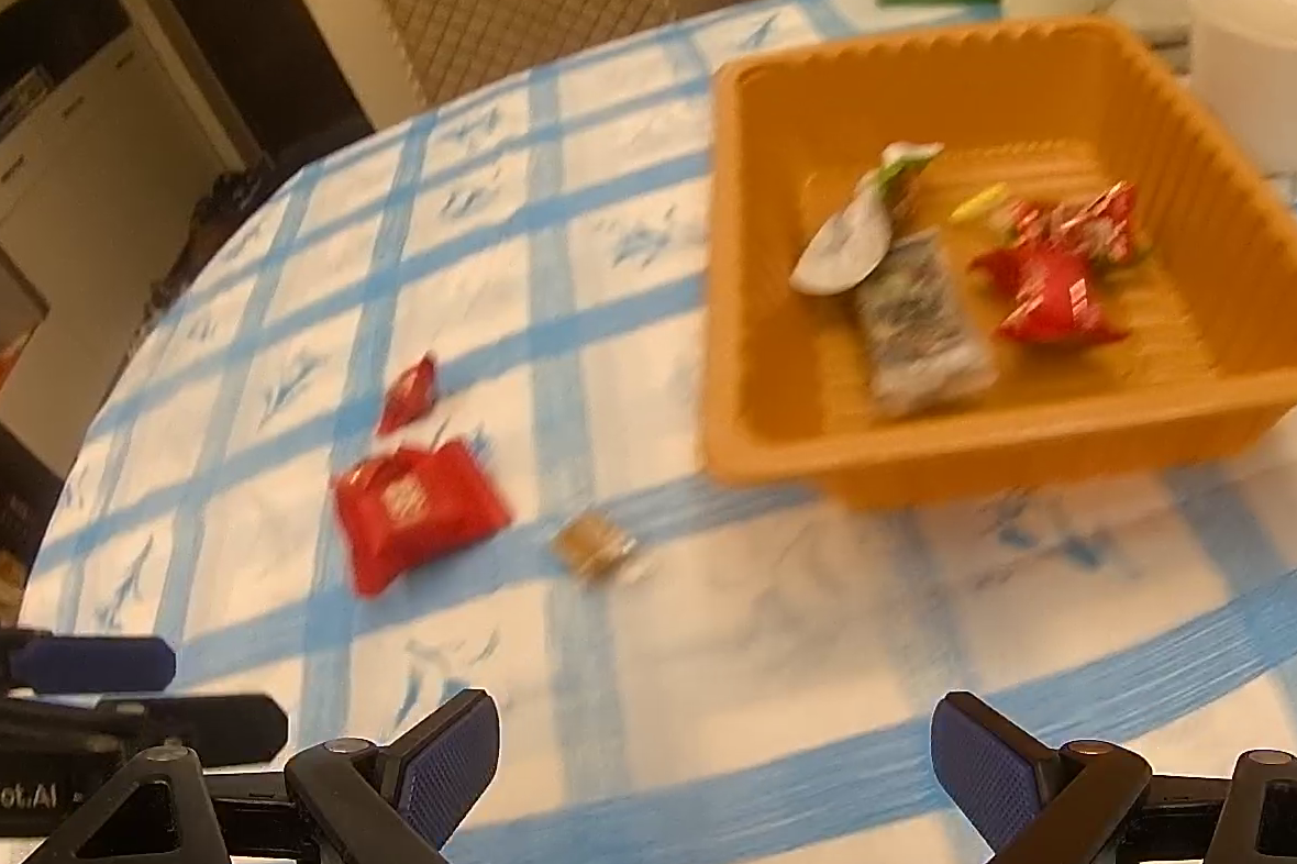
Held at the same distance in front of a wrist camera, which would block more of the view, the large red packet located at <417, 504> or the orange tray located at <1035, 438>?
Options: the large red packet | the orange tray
the orange tray
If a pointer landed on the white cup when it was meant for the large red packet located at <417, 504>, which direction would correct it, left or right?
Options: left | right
left
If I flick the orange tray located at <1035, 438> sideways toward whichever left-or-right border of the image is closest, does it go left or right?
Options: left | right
right
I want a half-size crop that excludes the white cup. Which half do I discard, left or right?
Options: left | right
right
